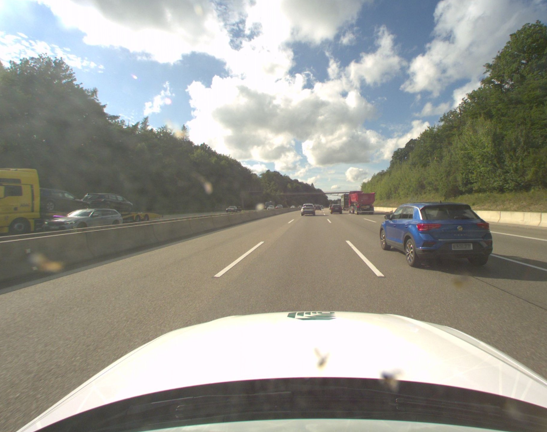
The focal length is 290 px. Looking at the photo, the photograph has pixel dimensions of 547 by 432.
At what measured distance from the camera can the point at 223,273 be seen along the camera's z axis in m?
6.75

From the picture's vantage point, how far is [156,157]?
236ft

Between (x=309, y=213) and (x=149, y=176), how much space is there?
44057 millimetres

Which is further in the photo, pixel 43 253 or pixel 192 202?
pixel 192 202

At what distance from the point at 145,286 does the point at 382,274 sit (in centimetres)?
476

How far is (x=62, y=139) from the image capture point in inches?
1888

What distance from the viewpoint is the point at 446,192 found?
36.5 m

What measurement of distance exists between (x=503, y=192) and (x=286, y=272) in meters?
30.0

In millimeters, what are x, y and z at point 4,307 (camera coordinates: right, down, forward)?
(-4082, 1363, 5047)

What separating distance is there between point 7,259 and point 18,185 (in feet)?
48.0

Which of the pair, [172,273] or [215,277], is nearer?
[215,277]

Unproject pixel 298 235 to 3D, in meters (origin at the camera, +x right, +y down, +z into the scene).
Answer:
(1.34, 0.94, 14.47)

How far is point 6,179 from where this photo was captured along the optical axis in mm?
18091

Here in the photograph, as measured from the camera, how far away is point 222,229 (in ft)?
61.9

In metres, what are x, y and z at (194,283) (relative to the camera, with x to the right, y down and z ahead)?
(-1.51, 1.30, 5.98)

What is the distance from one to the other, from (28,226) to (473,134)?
38096 millimetres

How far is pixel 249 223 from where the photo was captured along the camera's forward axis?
992 inches

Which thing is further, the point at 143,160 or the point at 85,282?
the point at 143,160

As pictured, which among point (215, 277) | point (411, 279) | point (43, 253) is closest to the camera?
point (411, 279)

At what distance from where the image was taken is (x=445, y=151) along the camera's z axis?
46586 millimetres

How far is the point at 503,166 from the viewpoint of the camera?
2489cm

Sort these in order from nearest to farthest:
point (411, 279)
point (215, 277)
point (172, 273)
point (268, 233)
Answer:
point (411, 279)
point (215, 277)
point (172, 273)
point (268, 233)

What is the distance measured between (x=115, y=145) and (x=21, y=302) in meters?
61.9
